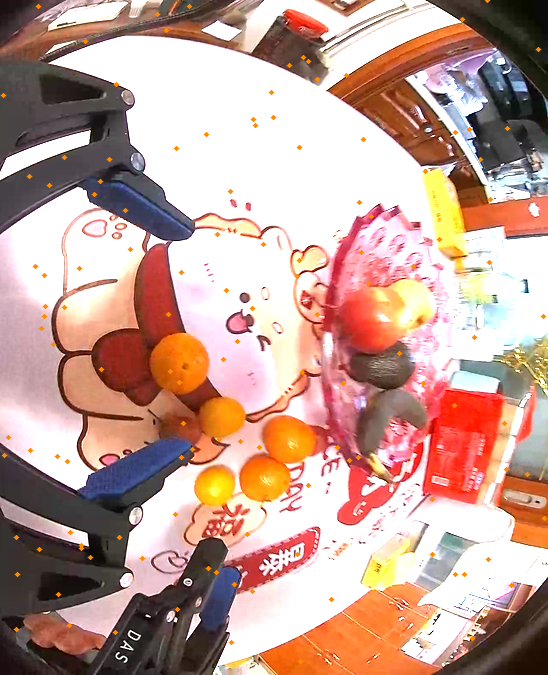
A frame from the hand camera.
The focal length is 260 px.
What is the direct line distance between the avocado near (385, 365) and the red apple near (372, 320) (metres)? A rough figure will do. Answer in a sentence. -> The straight-line distance between the avocado near (385, 365) and the red apple near (372, 320) is 0.06 m.
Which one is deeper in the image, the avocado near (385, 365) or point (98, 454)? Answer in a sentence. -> Seen from the camera, of point (98, 454) and the avocado near (385, 365) the further one is the avocado near (385, 365).
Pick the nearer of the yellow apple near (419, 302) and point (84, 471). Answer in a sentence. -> In the comparison between the yellow apple near (419, 302) and point (84, 471), the closer to the camera is point (84, 471).
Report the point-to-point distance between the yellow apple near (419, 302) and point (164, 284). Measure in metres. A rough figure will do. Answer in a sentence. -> The distance separating the yellow apple near (419, 302) and point (164, 284) is roughly 0.25 m.
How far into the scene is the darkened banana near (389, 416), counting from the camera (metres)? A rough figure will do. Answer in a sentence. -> The darkened banana near (389, 416) is at a depth of 0.23 m.
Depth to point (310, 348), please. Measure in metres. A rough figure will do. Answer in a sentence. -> From the lens, point (310, 348) is about 0.25 m away.
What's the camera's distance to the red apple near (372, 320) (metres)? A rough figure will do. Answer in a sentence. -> Seen from the camera, the red apple near (372, 320) lies at a depth of 0.21 m.
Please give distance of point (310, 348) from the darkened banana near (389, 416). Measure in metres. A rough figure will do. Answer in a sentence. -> Point (310, 348) and the darkened banana near (389, 416) are 0.11 m apart.
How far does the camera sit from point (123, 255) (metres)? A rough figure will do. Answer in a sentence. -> Point (123, 255) is at a depth of 0.16 m.
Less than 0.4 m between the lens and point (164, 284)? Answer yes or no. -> yes
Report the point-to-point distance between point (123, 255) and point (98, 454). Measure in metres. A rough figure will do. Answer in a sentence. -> A string stretched from point (123, 255) to point (98, 454) would measure 0.15 m.
